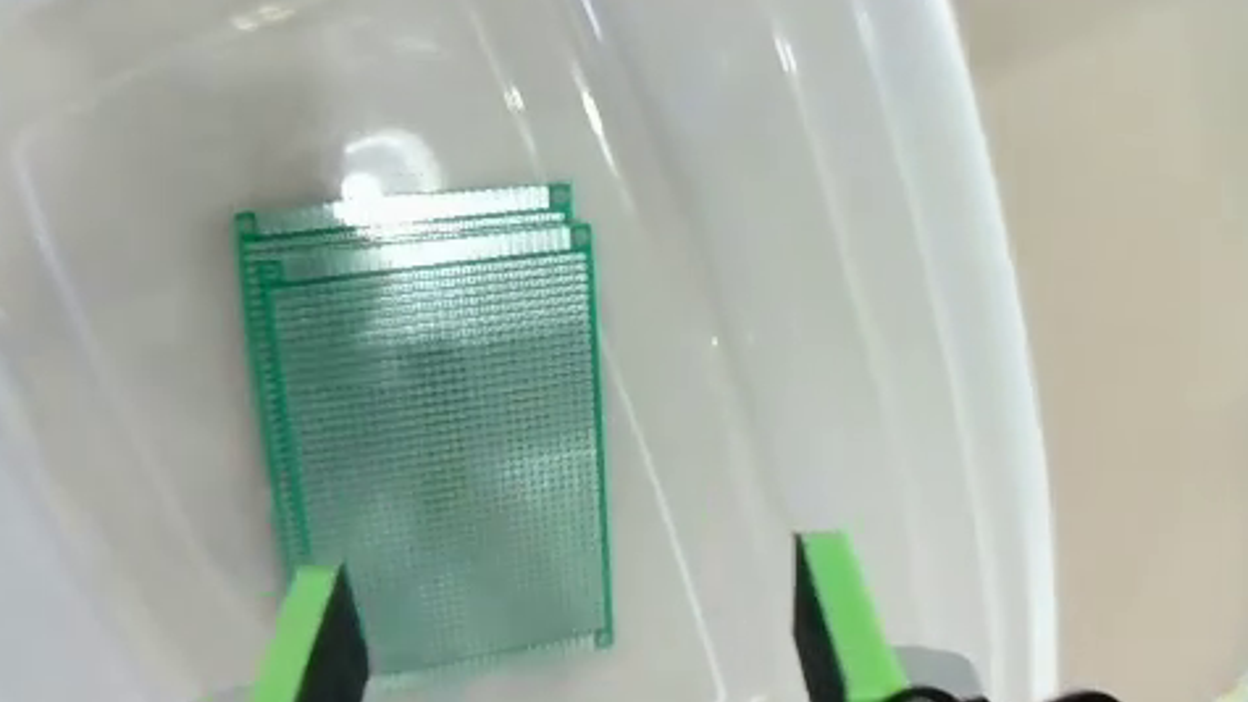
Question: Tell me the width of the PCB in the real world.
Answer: 0.087 m

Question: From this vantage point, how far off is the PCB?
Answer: 0.236 m

